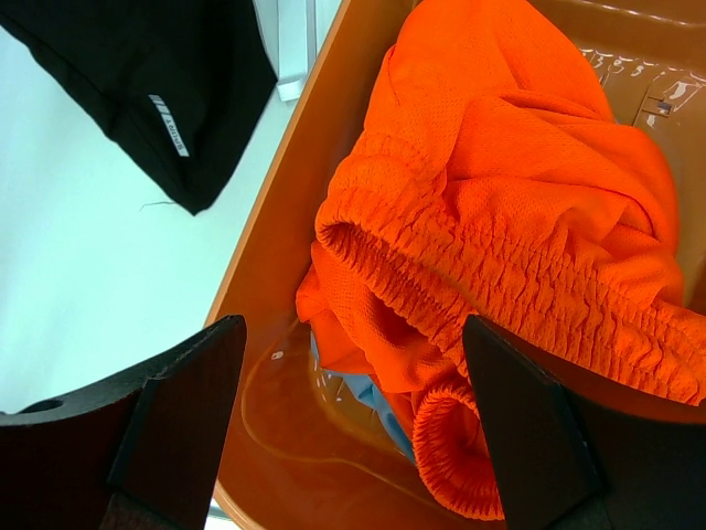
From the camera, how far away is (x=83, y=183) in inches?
17.93

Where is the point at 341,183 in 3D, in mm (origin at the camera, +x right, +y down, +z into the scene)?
(-6, -32, 161)

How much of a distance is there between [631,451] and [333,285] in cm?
19.1

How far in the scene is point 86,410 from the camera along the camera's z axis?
72 millimetres

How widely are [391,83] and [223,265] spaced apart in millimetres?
253

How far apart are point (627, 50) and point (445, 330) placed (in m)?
0.276

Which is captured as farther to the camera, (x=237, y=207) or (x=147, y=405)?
(x=237, y=207)

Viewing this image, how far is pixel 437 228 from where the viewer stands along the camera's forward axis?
163 mm

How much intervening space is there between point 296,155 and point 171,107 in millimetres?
230

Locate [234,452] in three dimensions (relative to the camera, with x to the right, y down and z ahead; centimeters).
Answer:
(-6.6, 9.8, 23.1)

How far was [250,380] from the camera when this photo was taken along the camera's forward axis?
0.264 m

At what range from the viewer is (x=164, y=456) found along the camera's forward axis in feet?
0.295

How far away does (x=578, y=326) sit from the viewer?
0.156m

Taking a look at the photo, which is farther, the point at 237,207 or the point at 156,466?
the point at 237,207

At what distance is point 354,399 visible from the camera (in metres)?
0.340

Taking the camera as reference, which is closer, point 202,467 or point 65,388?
point 202,467

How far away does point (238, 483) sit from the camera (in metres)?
0.220
